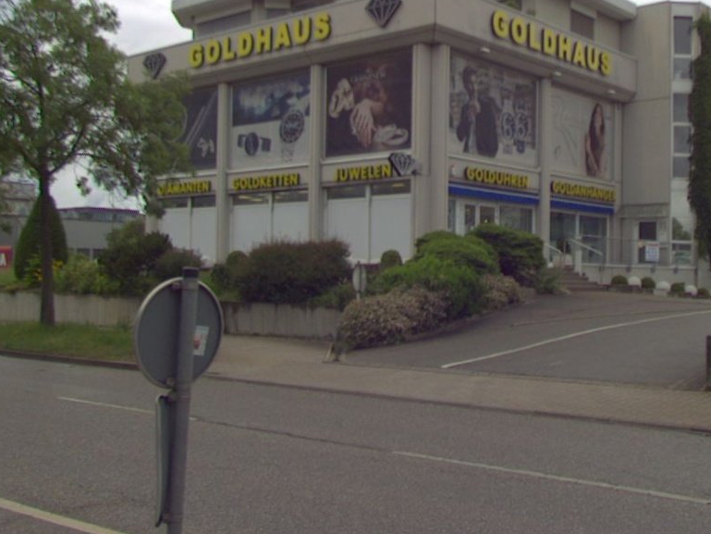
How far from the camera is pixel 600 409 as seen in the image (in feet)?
36.0

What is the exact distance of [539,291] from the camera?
25.8 m

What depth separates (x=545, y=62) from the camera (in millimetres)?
33019

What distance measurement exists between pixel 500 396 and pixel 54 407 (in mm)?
5623

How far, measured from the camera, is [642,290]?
28.9 meters

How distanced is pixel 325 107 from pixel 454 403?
2229 centimetres

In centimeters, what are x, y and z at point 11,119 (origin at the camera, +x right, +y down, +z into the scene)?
(-773, -323, 2148)

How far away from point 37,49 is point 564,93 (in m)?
20.6

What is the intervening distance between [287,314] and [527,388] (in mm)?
13333

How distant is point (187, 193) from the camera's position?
38267 millimetres

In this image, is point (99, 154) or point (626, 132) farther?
point (626, 132)

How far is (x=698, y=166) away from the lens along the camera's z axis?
36902mm

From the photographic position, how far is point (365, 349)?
62.5 ft

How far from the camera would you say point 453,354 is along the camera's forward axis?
16899 mm

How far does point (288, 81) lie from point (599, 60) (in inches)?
482

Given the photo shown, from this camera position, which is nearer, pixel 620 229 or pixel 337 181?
pixel 337 181

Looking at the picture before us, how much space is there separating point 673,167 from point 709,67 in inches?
169

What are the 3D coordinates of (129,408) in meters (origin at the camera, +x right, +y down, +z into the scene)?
(-2.67, 1.65, 11.36)

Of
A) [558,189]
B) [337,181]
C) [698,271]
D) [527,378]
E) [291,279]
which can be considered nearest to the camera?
[527,378]

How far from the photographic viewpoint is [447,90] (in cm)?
2960

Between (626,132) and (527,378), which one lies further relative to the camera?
(626,132)

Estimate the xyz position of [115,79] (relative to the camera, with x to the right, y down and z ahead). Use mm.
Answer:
(-5035, -3852, 19861)

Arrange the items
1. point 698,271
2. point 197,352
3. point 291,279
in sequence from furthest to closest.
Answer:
point 698,271 > point 291,279 > point 197,352
